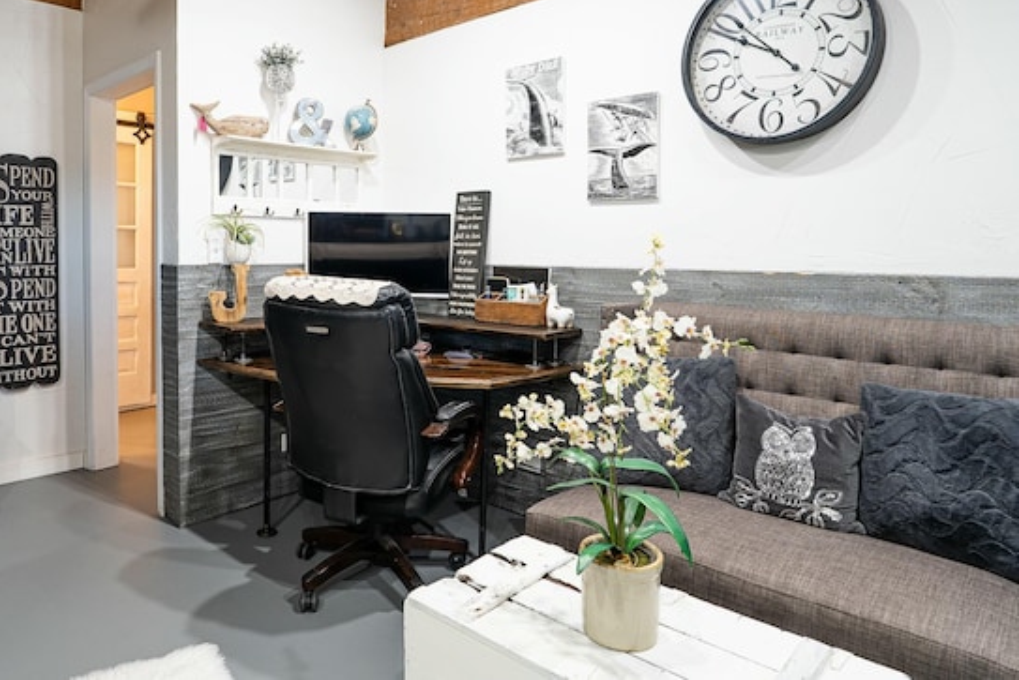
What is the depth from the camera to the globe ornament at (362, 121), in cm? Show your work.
Opposite edges: (362, 103), (362, 149)
Actual span across the view ≈ 26.0 cm
Span in the image = 149 - 103 = 46 px
Focal length ≈ 670 px
Distance from the camera = focal length × actual span / span in the image = 670 × 26.0 / 46 = 378.7 cm
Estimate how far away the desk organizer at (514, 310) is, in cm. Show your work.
Opposite edges: (474, 312), (546, 312)
Actual span across the view ≈ 33.2 cm
Span in the image = 546 - 474 = 72 px
Distance from the camera = focal length × actual span / span in the image = 670 × 33.2 / 72 = 308.9 cm
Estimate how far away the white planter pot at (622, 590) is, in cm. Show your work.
Opposite edges: (645, 540), (645, 650)
Actual span across the view ≈ 22.7 cm
Span in the image = 650 - 540 = 110 px
Distance from the camera = focal length × actual span / span in the image = 670 × 22.7 / 110 = 138.3 cm
